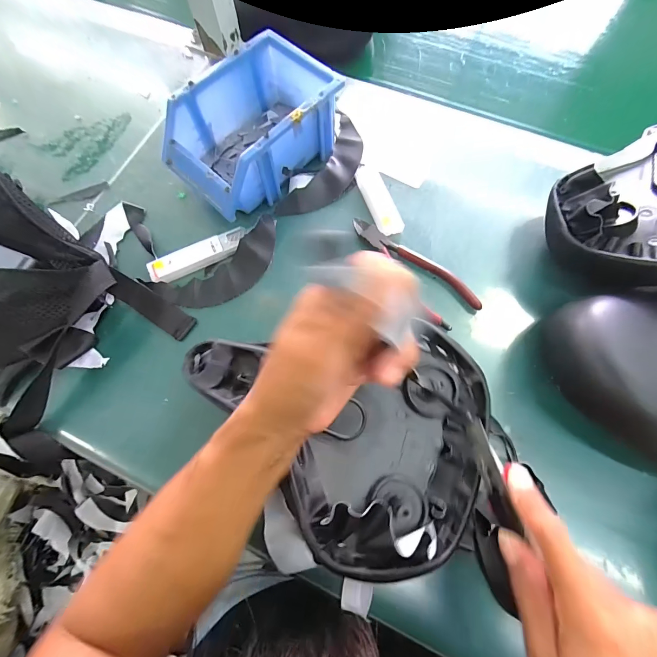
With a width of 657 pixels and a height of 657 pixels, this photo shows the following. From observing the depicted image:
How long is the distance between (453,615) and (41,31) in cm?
90.8

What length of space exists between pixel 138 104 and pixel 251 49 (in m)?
0.189

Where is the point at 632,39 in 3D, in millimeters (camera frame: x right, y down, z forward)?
(652, -621, 715)

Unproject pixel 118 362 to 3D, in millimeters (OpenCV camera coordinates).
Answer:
(-209, 34, 332)

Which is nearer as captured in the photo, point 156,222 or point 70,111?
point 156,222

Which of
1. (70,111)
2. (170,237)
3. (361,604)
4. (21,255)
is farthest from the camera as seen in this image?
(70,111)

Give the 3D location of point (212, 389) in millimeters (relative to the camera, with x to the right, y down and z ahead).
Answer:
(-95, 50, 273)

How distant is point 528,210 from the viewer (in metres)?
0.367

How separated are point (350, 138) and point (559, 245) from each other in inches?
10.35

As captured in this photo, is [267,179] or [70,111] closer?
[267,179]

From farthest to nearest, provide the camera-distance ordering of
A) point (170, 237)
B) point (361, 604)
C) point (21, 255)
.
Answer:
1. point (170, 237)
2. point (21, 255)
3. point (361, 604)

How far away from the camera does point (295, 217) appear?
1.231 feet

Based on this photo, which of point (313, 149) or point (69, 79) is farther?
point (69, 79)

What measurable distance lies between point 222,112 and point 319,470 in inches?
15.72

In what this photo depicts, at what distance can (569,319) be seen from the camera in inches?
11.40

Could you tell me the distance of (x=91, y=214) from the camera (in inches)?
15.25

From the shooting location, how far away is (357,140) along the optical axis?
0.403 metres

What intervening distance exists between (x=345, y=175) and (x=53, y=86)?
452 mm

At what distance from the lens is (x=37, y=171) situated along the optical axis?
41.6 cm

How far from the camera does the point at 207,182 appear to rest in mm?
350

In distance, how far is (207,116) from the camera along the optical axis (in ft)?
1.232

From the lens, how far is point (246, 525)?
0.230 m

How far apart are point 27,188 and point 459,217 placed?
0.510 m
